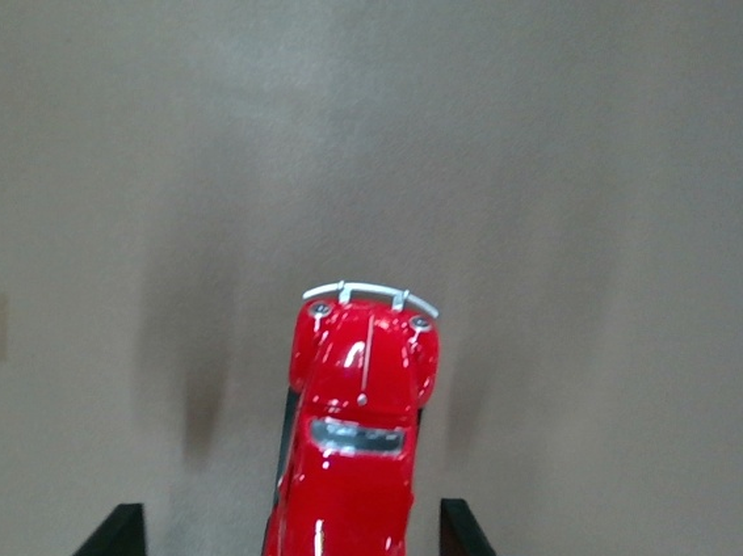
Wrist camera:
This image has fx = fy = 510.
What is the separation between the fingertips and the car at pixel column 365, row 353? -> 2.6 in
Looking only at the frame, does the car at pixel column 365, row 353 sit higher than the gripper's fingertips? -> yes
